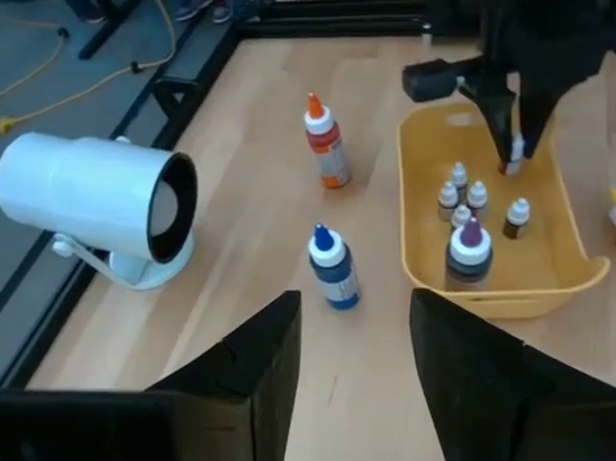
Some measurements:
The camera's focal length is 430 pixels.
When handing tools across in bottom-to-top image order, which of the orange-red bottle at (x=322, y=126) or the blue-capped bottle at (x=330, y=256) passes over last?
the orange-red bottle
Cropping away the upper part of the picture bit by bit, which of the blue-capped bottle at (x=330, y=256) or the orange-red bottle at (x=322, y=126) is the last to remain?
the blue-capped bottle
